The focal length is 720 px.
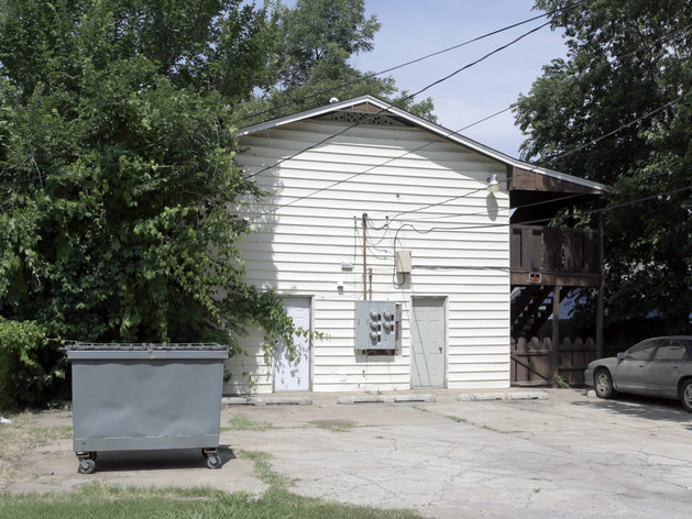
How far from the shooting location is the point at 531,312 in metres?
20.5

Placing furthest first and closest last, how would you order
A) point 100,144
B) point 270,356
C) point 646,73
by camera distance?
point 646,73 > point 270,356 > point 100,144

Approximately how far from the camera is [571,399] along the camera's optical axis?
16.5 m

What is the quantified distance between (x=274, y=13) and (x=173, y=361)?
10307mm

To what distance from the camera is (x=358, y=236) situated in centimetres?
1699

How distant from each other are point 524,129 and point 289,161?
13004 millimetres

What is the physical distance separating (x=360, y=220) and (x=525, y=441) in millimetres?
7448

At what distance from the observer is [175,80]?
16.1 meters

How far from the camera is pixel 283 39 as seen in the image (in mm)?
41552

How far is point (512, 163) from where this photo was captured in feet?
58.0

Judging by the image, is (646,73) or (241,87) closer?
(241,87)

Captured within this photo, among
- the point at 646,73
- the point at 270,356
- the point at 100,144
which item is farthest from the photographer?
the point at 646,73

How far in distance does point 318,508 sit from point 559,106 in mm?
20787

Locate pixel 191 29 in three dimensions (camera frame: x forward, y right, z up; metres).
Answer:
(15.93, -3.39, 5.07)

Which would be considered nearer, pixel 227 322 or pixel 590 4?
pixel 227 322

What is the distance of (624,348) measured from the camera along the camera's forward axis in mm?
19632

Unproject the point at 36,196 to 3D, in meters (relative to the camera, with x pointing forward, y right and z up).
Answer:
(12.80, -5.47, 1.12)

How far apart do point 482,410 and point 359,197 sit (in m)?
5.72

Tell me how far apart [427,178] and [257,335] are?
5567 millimetres

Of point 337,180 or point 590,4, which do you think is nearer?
point 337,180

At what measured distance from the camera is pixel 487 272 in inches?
701

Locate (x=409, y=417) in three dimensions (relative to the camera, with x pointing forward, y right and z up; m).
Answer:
(13.43, 1.18, -2.93)

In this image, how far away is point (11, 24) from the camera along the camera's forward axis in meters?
14.7
